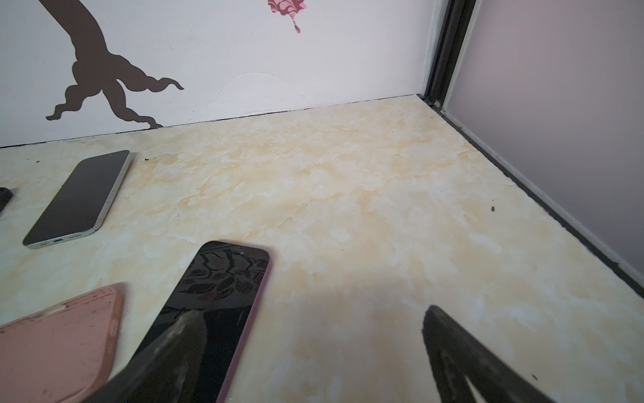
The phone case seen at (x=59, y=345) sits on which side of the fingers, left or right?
Left
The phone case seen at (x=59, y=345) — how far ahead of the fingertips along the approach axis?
43 mm
